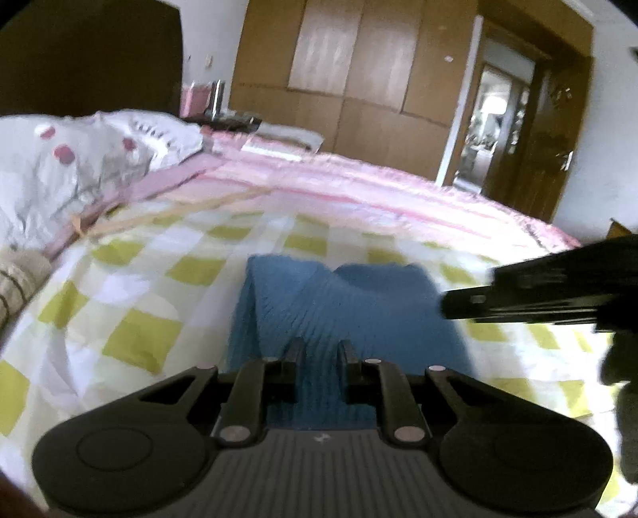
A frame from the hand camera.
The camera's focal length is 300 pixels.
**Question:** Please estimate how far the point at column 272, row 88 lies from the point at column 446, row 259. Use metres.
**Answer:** 2.04 meters

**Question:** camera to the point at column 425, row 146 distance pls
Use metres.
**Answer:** 2.03 meters

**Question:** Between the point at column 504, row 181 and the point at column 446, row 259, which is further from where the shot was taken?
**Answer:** the point at column 504, row 181

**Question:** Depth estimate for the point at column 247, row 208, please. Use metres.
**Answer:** 0.51 meters

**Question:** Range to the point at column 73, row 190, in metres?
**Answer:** 0.29 meters

